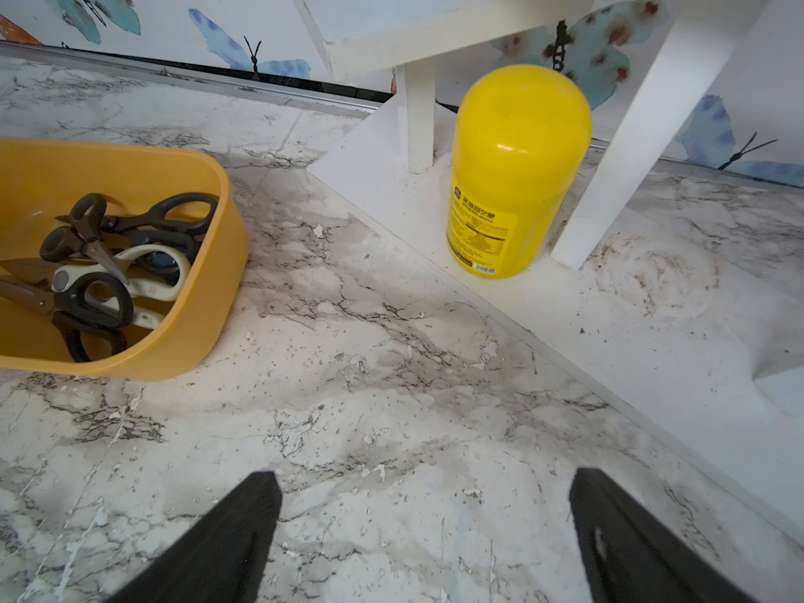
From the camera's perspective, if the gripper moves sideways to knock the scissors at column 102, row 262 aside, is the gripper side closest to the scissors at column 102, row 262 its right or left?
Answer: Left
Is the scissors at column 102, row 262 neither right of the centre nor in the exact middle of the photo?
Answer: Yes
